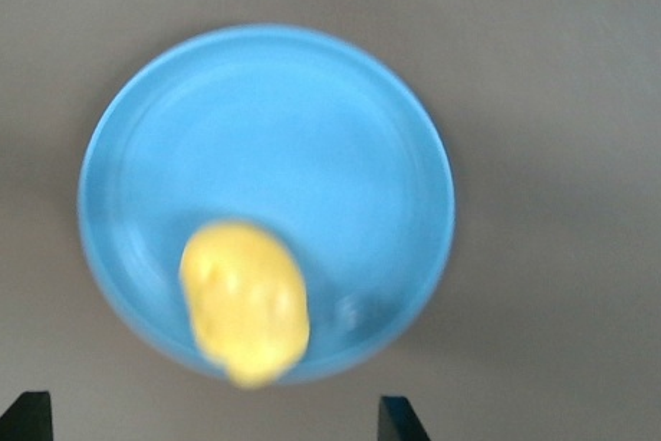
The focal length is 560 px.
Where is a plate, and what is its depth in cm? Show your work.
Pixel: (276, 127)
Opposite edges: (79, 186), (452, 218)
Size in the image = sqrt((452 - 79)^2 + (218 - 186)^2) = 374 px
Real size: about 19.6 cm
Distance = focal length * real size / size in the image = 560 * 19.6 / 374 = 29.3 cm
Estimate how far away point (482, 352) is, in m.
0.337
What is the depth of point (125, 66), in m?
0.293
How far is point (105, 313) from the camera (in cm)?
34.3
